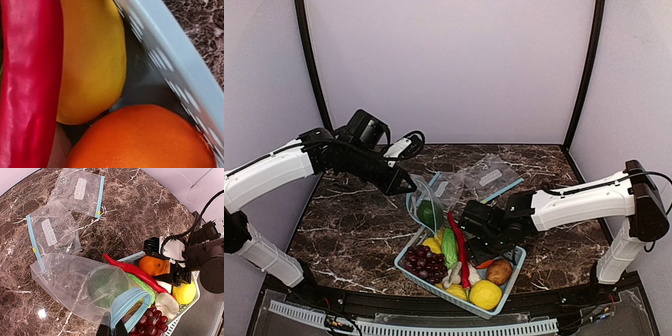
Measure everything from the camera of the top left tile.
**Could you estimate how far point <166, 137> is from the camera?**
~8.5 centimeters

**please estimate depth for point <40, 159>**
~7.4 centimeters

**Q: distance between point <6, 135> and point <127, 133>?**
~4.5 centimeters

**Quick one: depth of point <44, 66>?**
~6.5 centimeters

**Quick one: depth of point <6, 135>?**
~6.8 centimeters

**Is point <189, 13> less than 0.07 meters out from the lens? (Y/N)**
N

